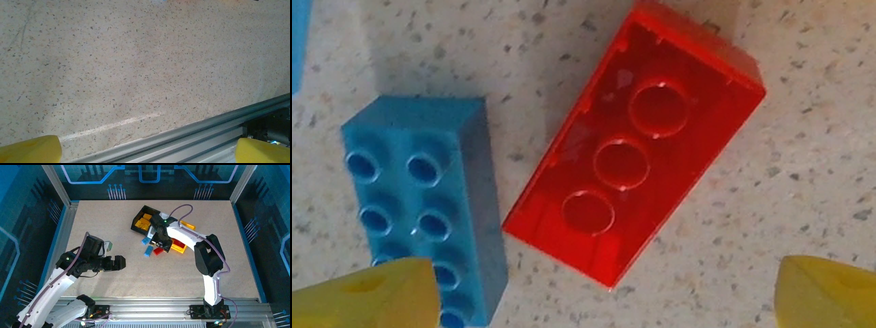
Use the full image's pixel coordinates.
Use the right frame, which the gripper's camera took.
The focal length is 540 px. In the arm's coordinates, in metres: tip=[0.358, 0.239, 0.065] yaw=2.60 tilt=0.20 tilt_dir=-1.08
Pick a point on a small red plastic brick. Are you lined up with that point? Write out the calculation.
Small red plastic brick: at (633, 140)
Going straight down, the gripper lands at: (627, 193)
Error right in the picture ≈ 0.001 m
Error up in the picture ≈ 0.014 m
Picture right, in the arm's axes = (cos(yaw), sin(yaw)) = (cos(2.60), sin(2.60)) = (-0.857, 0.516)
Picture up, in the arm's axes = (-sin(yaw), cos(yaw)) = (-0.516, -0.857)
Move = error right × picture right + error up × picture up = 0.001 × (-0.857, 0.516) + 0.014 × (-0.516, -0.857) = (-0.008, -0.011) m
Target = tip + move = (0.358, 0.239) + (-0.008, -0.011) = (0.350, 0.228) m
Length of the move = √((-0.008)² + (-0.011)²) = 0.014 m
Lined up (within 0.02 m)? 0.014 < 0.02, so yes
